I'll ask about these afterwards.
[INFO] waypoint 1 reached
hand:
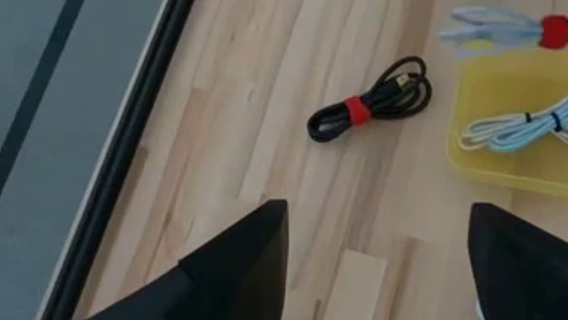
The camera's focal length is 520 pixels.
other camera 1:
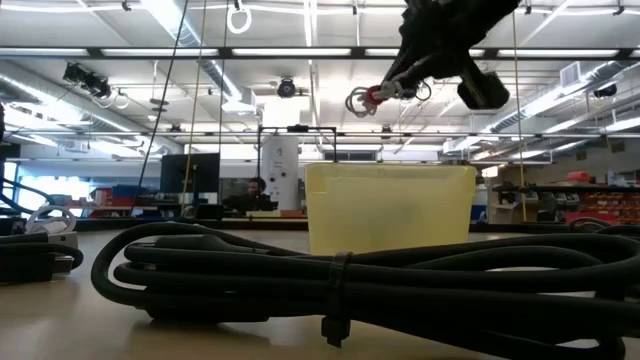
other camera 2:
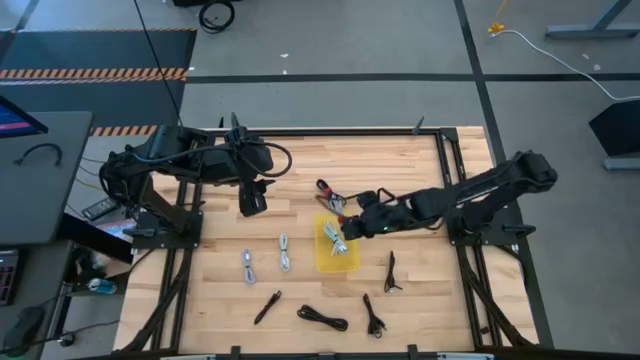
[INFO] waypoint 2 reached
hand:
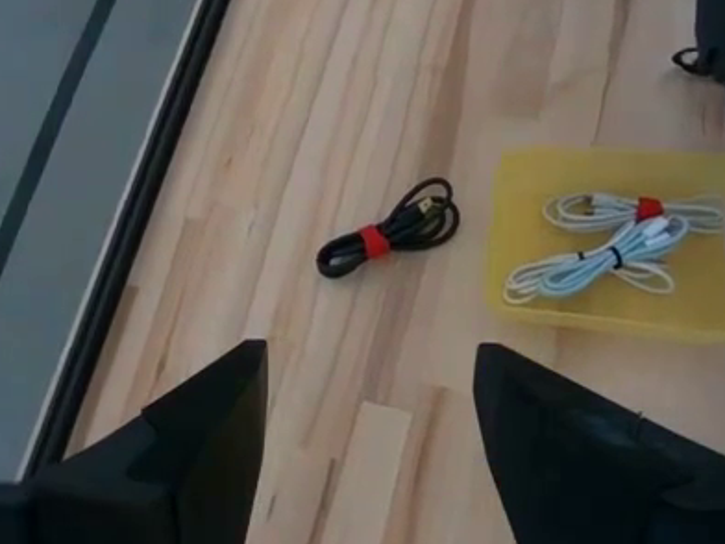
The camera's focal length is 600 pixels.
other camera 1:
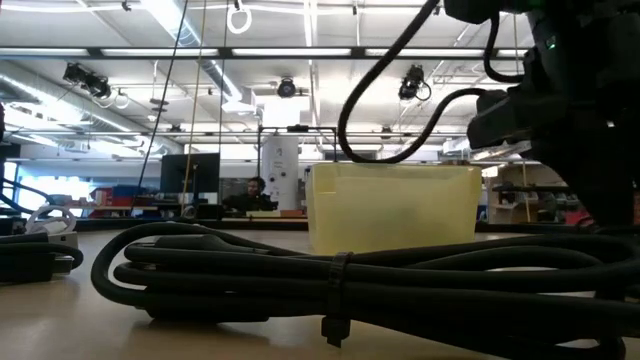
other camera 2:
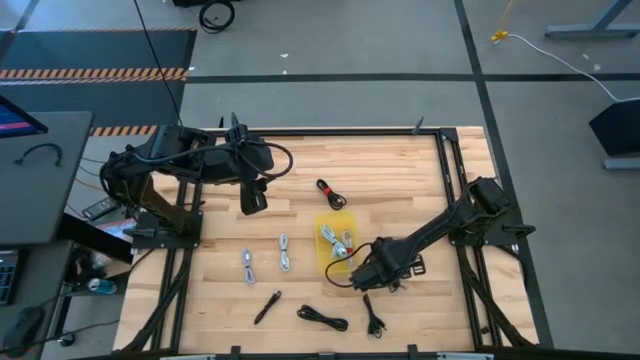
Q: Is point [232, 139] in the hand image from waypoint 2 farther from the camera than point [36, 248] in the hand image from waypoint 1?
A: no
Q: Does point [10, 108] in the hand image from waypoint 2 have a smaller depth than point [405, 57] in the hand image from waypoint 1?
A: no
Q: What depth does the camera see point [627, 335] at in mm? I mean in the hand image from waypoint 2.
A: 472
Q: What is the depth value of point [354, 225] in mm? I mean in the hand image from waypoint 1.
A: 499
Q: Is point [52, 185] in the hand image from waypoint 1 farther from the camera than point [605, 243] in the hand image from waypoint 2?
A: yes
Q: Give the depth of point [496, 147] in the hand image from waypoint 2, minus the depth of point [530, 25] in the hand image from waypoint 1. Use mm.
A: 206
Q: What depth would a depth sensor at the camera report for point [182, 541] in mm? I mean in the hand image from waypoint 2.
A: 59
